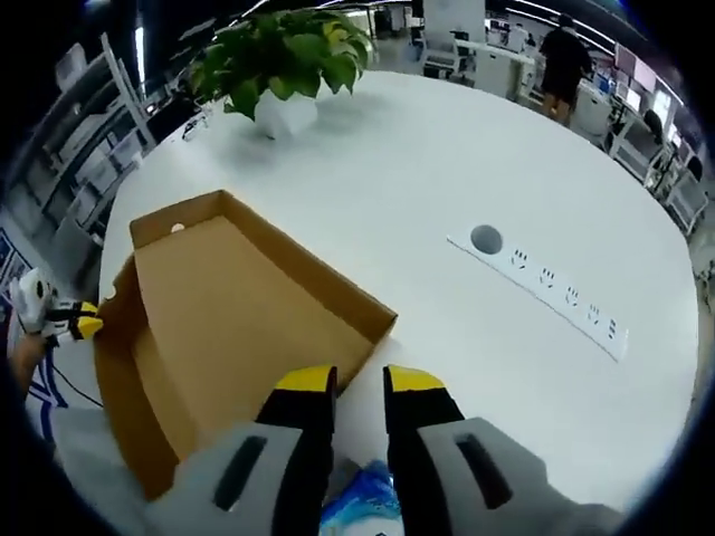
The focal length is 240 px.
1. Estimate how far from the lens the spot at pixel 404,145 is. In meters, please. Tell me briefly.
About 0.357 m from the camera.
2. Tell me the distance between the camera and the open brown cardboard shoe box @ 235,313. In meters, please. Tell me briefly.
About 0.188 m from the camera.
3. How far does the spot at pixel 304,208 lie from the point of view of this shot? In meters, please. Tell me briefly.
Roughly 0.308 m.
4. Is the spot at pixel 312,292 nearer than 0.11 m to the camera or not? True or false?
False
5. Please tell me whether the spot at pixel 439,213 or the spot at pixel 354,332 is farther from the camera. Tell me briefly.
The spot at pixel 439,213 is the farther one.
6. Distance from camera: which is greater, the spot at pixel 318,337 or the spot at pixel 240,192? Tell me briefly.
The spot at pixel 240,192 is more distant.
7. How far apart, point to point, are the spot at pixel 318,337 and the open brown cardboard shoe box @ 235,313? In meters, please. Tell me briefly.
Just about 0.079 m.
